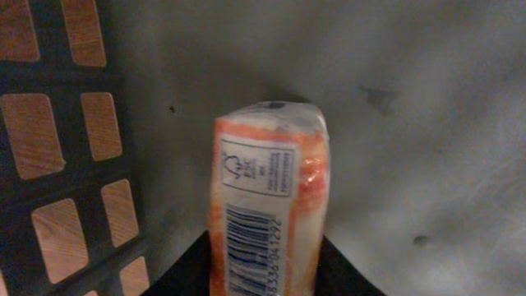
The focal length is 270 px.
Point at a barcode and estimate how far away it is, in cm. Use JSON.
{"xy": [246, 247], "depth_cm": 7.3}
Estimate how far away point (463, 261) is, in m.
0.096
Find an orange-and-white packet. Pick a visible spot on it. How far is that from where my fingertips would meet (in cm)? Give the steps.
Where the fingertips would meet: pixel (261, 243), depth: about 9.5 cm
Orange-and-white packet: pixel (267, 189), depth: about 6.9 cm
Forward = object depth - fingertip depth = 6.9 - 9.5 = -2.6 cm
Right of the fingertips: about 0.2 cm
Down from the fingertips: about -2.3 cm
Distance = sqrt(forward^2 + right^2 + down^2) = sqrt((-2.6)^2 + 0.2^2 + (-2.3)^2) = 3.5 cm
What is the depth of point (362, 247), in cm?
10.8
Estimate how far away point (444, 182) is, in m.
0.092
